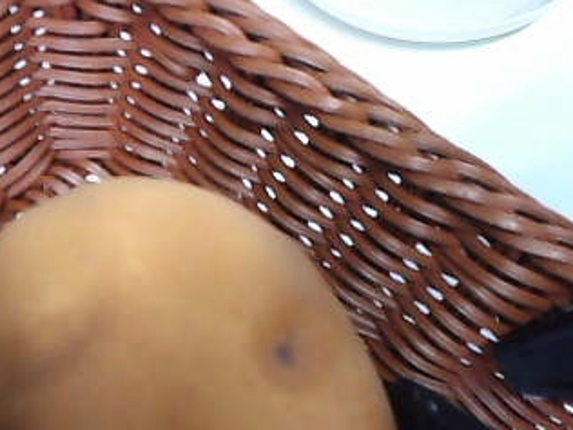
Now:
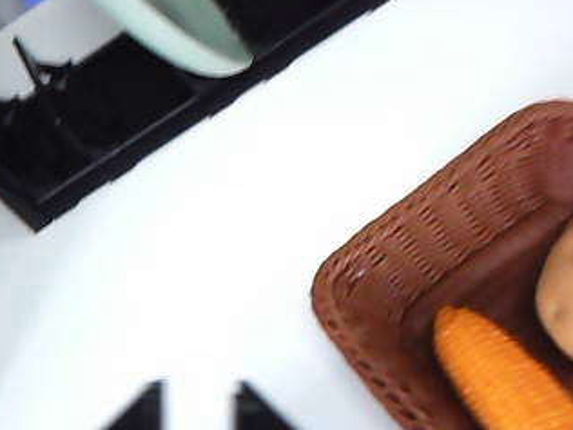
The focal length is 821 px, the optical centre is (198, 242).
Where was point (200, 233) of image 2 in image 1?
out of view
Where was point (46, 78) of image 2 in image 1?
out of view
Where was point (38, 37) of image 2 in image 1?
out of view
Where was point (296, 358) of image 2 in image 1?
out of view
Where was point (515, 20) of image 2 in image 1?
hidden
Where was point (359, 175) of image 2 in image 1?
out of view
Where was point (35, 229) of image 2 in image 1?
out of view
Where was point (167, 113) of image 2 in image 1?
out of view
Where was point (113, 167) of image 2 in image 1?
out of view
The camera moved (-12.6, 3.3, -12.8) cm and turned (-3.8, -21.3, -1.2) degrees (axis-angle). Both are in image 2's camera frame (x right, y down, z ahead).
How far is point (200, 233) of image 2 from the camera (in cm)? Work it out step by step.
Match in image 1: out of view, so can't triangulate
Depth ~ 59.8 cm
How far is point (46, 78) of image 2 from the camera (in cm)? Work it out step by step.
Match in image 1: out of view, so can't triangulate
Depth ~ 68.6 cm
